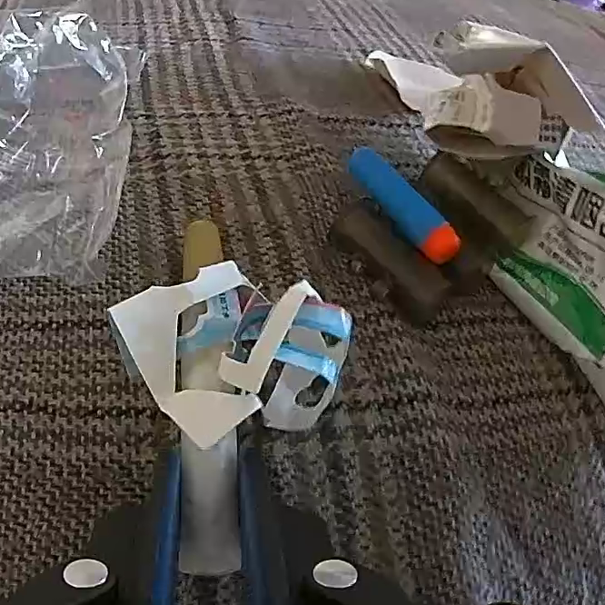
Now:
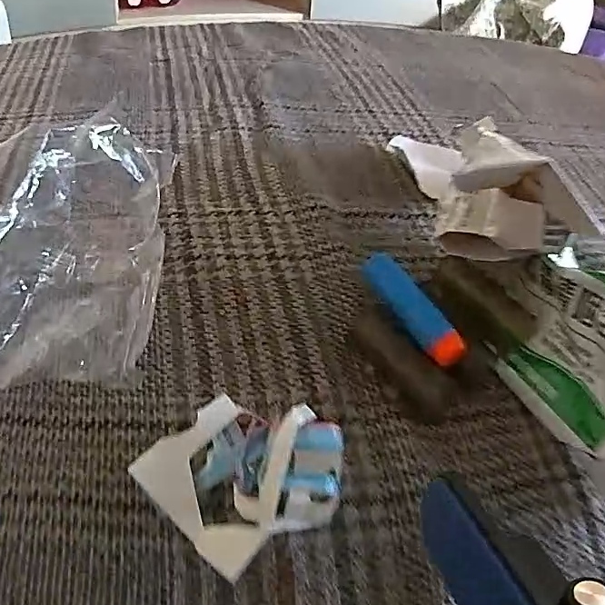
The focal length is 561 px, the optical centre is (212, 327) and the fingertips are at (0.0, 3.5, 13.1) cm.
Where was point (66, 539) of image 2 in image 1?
[19, 451]
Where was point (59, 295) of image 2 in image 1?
[15, 193]
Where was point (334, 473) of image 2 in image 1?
[335, 358]
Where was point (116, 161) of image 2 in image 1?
[81, 57]
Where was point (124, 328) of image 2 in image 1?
[86, 219]
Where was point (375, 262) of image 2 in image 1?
[360, 156]
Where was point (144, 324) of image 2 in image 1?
[108, 218]
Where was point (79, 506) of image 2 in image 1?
[34, 414]
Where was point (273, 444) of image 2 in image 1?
[271, 317]
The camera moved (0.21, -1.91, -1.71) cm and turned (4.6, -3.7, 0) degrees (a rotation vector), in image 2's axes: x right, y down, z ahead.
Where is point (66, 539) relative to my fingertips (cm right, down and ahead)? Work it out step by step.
In image 1: (19, 451)
Lens distortion: too large to triangulate
Depth ≈ 14.6 cm
Right of the camera ≈ -4.1 cm
Down from the camera ≈ 6.0 cm
From the fingertips = (right, down, depth) - fingertips = (-4.1, 6.0, 14.6) - (0.0, 3.5, 13.1) = (-4.1, 2.5, 1.5) cm
Would closing now pinch that exact spot? no
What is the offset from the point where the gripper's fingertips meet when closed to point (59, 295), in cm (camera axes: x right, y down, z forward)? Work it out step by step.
In image 1: (15, 193)
Lens distortion: too large to triangulate
Depth ≈ 18.2 cm
Right of the camera = (x - centre x) × depth / focal length = (59 - 212) × 18.2 / 561 = -5.0 cm
Down from the camera = (y - centre y) × depth / focal length = (295 - 327) × 18.2 / 561 = -1.0 cm
From the fingertips = (right, down, depth) - fingertips = (-5.0, -1.0, 18.2) - (0.0, 3.5, 13.1) = (-5.0, -4.5, 5.1) cm
Would closing now pinch that exact spot? no
